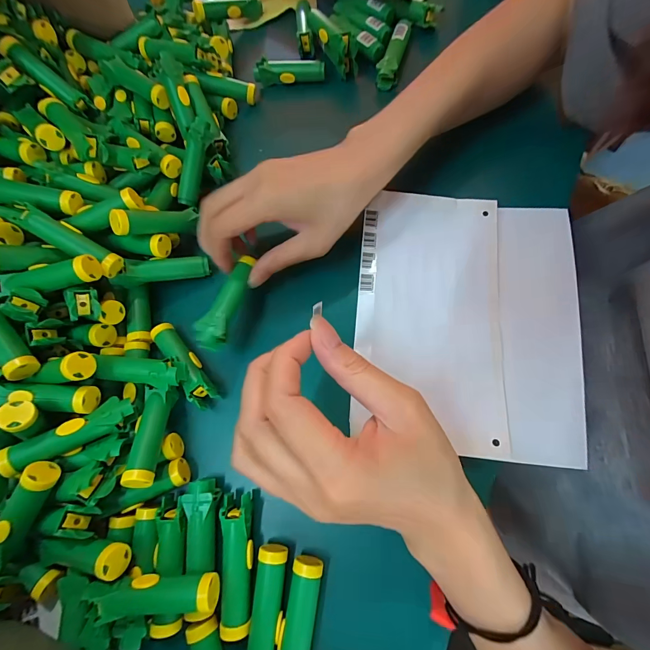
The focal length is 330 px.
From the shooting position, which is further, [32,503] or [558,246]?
[558,246]

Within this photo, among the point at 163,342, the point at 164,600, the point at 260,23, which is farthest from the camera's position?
the point at 260,23

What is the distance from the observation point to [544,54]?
275mm

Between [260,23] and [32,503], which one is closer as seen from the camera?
[32,503]

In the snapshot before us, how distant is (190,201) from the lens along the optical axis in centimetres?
31.7

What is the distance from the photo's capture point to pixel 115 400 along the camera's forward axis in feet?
0.799

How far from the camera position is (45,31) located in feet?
1.035

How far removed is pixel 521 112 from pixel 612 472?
0.319 metres

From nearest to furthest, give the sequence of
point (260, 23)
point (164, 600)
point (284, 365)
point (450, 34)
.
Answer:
1. point (284, 365)
2. point (164, 600)
3. point (450, 34)
4. point (260, 23)

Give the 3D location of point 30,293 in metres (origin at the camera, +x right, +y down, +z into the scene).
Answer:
(-0.213, -0.022, 0.241)

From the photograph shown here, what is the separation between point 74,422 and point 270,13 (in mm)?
512

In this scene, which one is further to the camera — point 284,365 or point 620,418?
point 620,418

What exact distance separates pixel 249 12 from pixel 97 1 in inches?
6.51

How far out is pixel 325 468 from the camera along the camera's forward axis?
14.3cm

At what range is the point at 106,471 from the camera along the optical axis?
9.24 inches

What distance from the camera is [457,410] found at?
251 millimetres

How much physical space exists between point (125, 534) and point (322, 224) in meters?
0.260

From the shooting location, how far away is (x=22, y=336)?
241 mm

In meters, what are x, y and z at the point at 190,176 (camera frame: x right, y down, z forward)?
(-0.126, -0.140, 0.313)

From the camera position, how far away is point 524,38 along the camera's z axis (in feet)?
0.844

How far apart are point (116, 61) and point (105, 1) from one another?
7.6cm

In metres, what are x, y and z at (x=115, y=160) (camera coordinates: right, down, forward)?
(-0.188, -0.147, 0.298)

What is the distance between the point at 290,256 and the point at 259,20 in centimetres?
36.3
